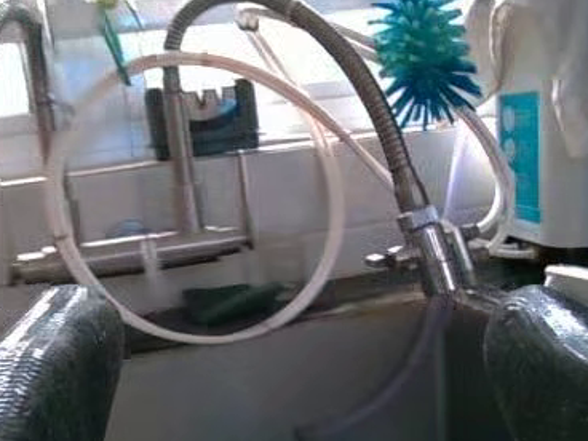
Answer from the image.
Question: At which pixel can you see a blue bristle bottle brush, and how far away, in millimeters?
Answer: [425, 53], 384 mm

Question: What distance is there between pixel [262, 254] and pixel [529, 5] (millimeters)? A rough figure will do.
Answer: 262

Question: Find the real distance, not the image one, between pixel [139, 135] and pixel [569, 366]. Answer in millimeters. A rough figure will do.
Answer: 476

